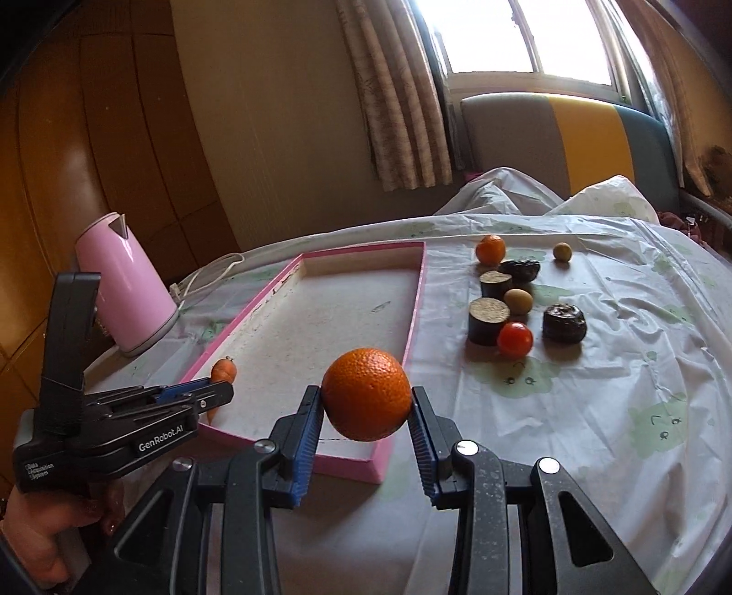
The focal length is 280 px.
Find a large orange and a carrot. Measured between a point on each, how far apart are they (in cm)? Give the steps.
Large orange: pixel (366, 394), depth ≈ 9.9 cm
Carrot: pixel (223, 372), depth ≈ 20.1 cm
Gap across the image ≈ 11.3 cm
Depth gap = 20.1 − 9.9 = 10.2 cm
Distance = √(gap across the image² + depth gap²) = √(11.3² + 10.2²) = 15.2 cm
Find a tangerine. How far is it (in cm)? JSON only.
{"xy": [490, 249], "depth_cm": 30.8}
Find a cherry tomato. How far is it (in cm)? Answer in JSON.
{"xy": [514, 339], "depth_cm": 18.5}
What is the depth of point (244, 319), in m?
0.297
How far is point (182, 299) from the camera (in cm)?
50.7
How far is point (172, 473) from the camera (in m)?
0.058
